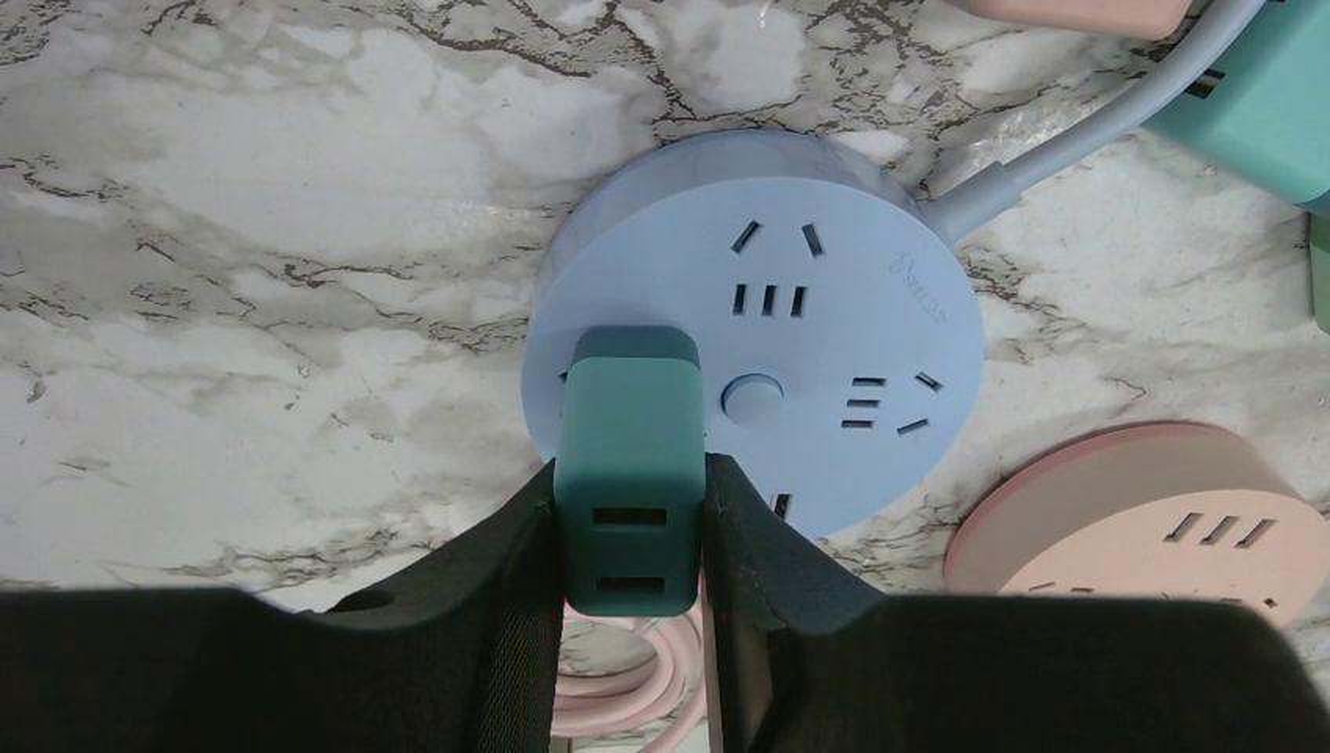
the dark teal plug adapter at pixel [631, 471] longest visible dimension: 5.8 centimetres
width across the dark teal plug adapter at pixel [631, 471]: 2.6 centimetres
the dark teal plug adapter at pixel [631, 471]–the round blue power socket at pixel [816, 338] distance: 5.7 centimetres
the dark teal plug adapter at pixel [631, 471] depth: 11.5 centimetres
